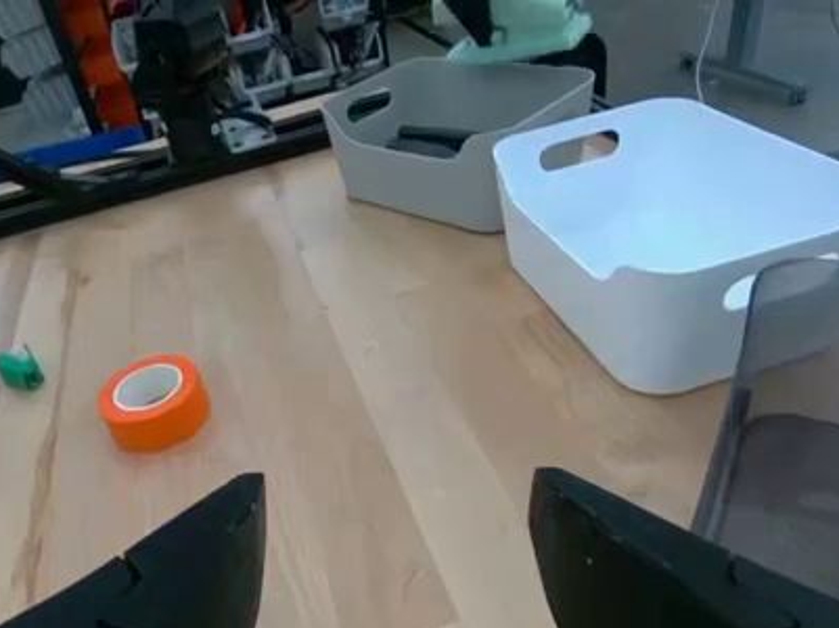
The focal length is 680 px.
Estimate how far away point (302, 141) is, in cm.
70.8
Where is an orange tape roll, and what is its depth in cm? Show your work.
Pixel: (153, 396)
Edges: (109, 426), (199, 381)
Size in the image = √((199 - 109)² + (426 - 381)²) = 101 px
True size ≈ 5.6 cm
Depth = focal length · true size / size in the image = 680 · 5.6 / 101 = 37.7 cm
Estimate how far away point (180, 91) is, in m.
0.659
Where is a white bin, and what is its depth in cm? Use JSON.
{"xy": [647, 229], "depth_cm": 47.2}
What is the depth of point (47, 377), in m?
0.475
